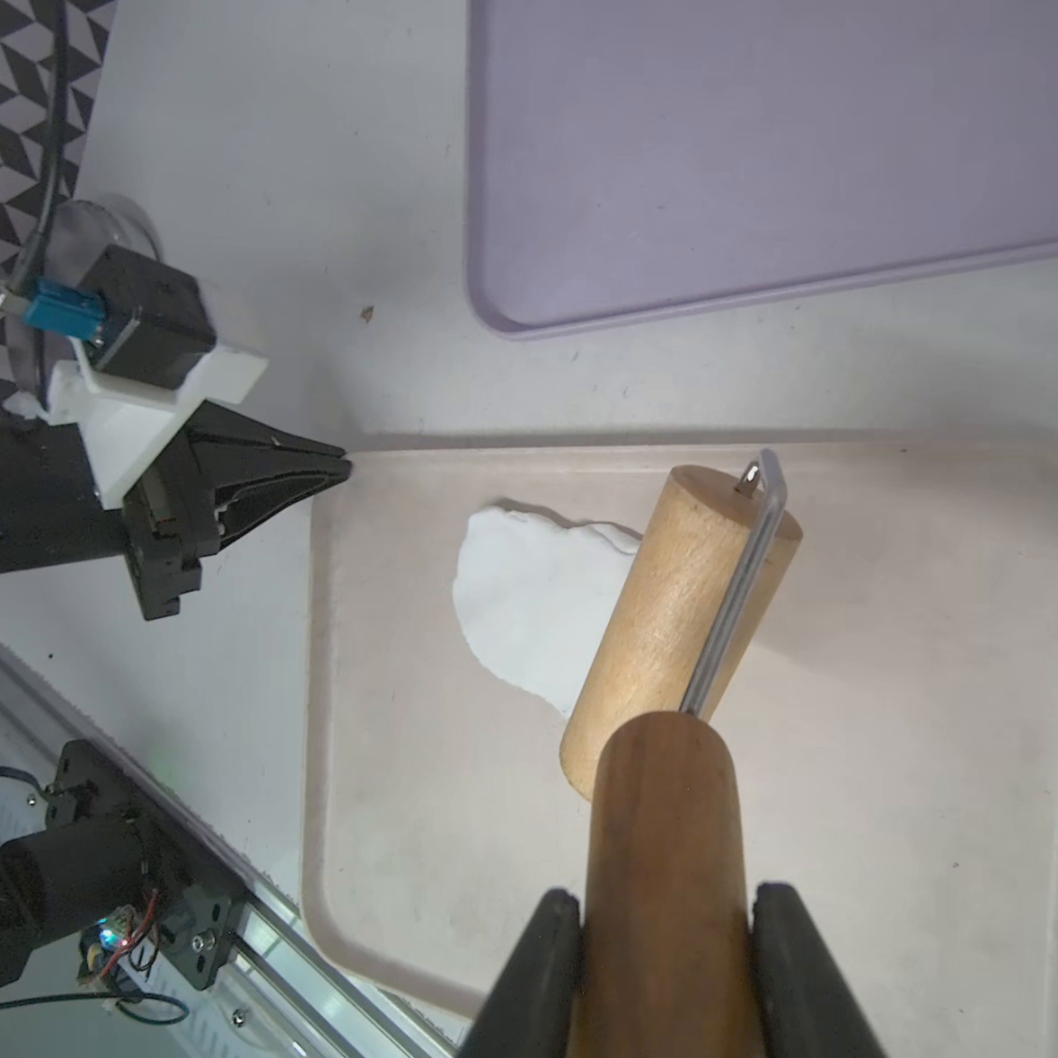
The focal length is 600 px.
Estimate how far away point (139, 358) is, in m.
0.217
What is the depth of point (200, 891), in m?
0.384
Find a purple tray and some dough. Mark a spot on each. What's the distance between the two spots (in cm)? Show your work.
Purple tray: pixel (721, 151), depth ≈ 27.3 cm
Dough: pixel (542, 574), depth ≈ 29.9 cm
Difference across the image ≈ 19.8 cm
Depth difference = 29.9 − 27.3 = 2.6 cm
Distance = √(difference across the image² + depth difference²) = √(19.8² + 2.6²) = 20.0 cm
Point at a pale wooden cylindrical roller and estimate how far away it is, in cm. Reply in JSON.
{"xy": [703, 518], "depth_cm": 14.9}
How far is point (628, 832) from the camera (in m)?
0.087
